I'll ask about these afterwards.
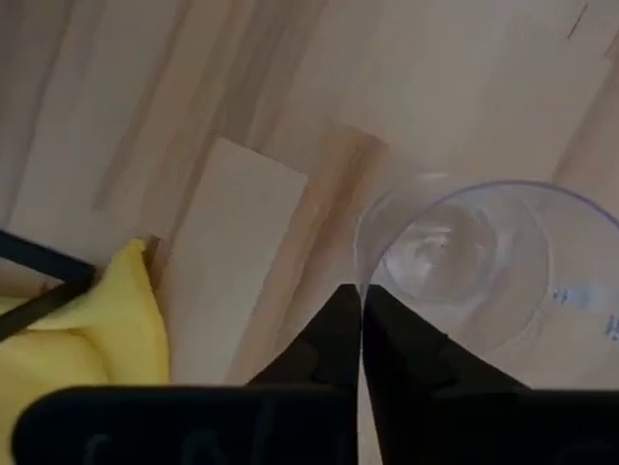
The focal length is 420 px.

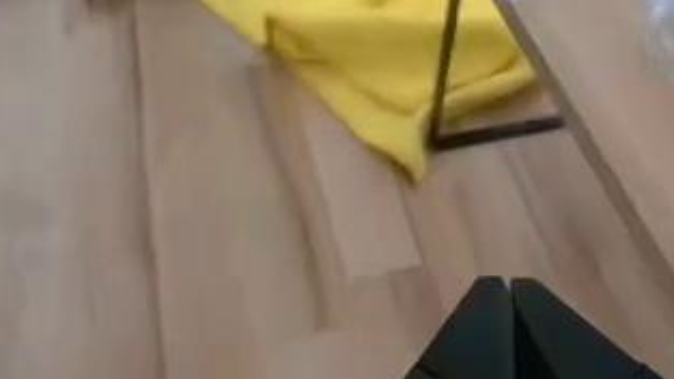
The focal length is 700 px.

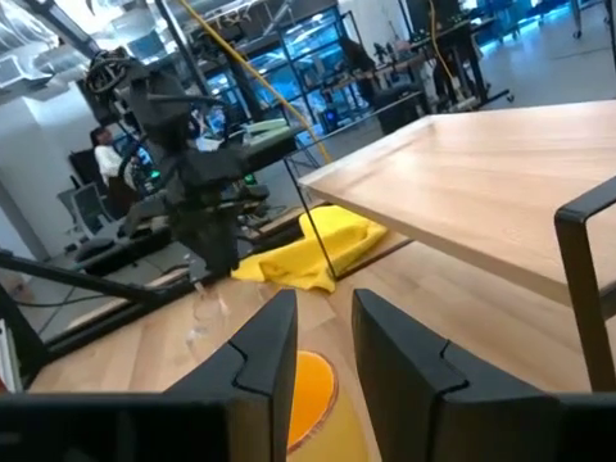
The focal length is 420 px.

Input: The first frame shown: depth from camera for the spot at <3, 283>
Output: 19.9 cm
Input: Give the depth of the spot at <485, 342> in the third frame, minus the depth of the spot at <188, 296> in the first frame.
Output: 16.0 cm
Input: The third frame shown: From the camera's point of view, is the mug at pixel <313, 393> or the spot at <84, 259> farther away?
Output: The spot at <84, 259>
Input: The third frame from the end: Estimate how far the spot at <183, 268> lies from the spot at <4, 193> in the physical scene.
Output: 8.6 cm
